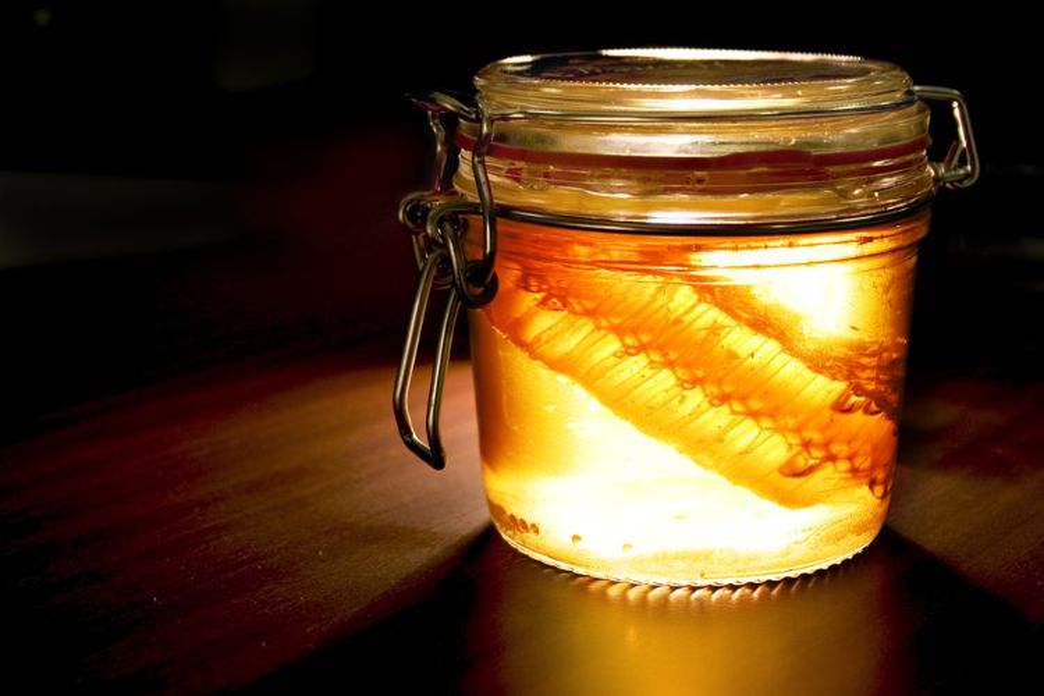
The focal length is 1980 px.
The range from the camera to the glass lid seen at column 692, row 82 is 41.0 centimetres.
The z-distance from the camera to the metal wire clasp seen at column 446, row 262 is 42.8 centimetres.
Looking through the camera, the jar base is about 41.4 centimetres away.
